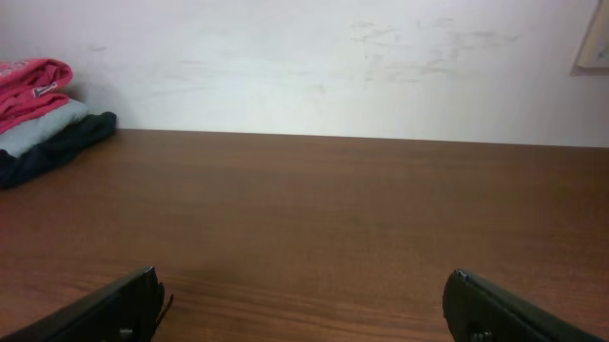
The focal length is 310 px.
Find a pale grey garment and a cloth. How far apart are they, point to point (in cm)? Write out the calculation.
Pale grey garment: at (34, 129), depth: about 52.2 cm
Cloth: at (55, 151), depth: about 54.0 cm
Difference across the image: about 4.2 cm
Depth difference = 54.0 - 52.2 = 1.8 cm
Straight-line distance = sqrt(difference across the image^2 + depth difference^2) = sqrt(4.2^2 + 1.8^2) = 4.6 cm
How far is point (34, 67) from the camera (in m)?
0.539
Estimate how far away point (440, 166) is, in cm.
50.3
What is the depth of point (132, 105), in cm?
67.0
